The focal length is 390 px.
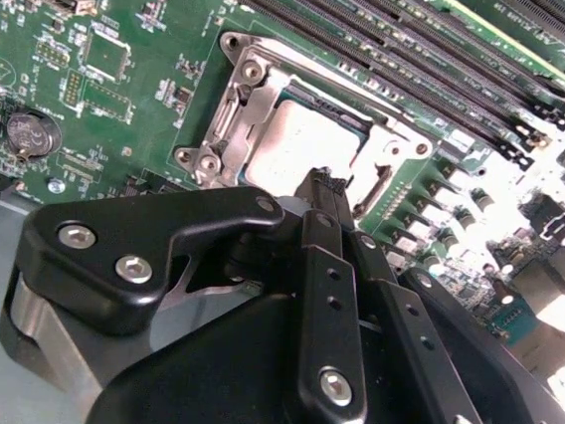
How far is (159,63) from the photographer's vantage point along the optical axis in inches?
6.59

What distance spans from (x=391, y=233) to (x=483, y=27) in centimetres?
10.4

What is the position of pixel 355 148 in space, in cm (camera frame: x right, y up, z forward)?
(3.2, 2.7, 17.0)

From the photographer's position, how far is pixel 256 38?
0.516 feet

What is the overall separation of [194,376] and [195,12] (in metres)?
0.143

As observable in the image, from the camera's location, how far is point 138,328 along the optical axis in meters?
0.072

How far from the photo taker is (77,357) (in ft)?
0.213

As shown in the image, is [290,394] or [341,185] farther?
[341,185]

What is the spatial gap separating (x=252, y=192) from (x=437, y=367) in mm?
66

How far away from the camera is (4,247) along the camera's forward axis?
182mm

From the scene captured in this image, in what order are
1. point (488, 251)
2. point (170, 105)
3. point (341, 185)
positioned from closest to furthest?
1. point (341, 185)
2. point (170, 105)
3. point (488, 251)

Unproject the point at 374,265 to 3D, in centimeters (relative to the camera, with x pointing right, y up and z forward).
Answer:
(2.6, -1.5, 11.2)

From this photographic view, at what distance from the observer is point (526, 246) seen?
0.661 ft

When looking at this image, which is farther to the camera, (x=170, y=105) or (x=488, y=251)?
(x=488, y=251)

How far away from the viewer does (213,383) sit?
0.063 m

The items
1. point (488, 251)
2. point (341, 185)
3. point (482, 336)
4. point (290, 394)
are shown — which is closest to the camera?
point (290, 394)

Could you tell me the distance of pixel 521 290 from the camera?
7.99 inches

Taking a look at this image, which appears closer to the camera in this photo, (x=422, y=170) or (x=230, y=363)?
(x=230, y=363)

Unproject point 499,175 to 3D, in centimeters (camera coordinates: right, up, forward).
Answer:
(10.3, 1.7, 18.2)

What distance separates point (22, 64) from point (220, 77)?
8.6 cm

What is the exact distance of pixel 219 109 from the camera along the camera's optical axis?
170 mm

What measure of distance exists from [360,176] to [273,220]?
82mm

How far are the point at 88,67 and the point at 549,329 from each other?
0.262 m
